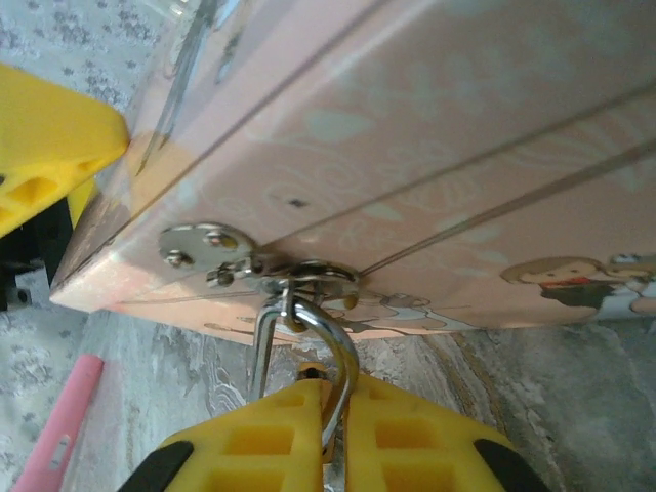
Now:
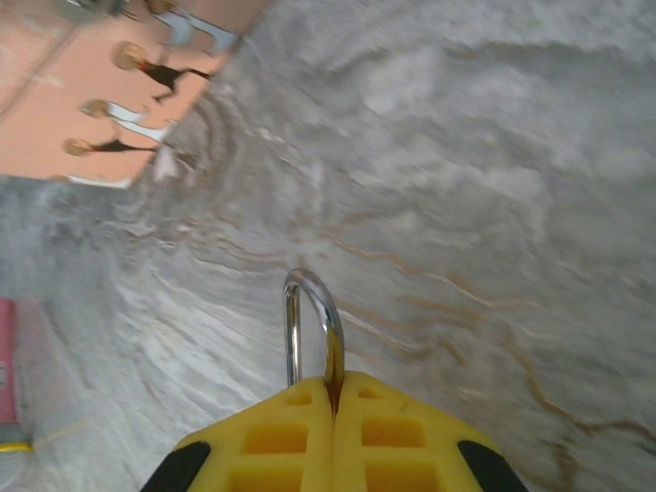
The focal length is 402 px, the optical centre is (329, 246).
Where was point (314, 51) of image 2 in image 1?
out of view
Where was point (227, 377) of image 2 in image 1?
out of view
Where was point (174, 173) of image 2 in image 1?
hidden
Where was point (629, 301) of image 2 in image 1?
out of view
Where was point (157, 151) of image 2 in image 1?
hidden
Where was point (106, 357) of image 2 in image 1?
out of view
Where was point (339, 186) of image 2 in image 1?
out of view
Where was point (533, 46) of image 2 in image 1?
out of view
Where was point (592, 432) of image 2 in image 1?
out of view
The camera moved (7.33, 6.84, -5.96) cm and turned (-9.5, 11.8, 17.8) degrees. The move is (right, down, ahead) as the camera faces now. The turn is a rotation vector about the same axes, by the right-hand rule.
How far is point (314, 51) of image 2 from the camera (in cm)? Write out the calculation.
Same point in image 1: out of view, so can't triangulate
Estimated depth ≈ 12.9 cm
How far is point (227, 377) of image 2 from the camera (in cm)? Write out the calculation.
Same point in image 1: out of view, so can't triangulate
Estimated depth ≈ 15.8 cm
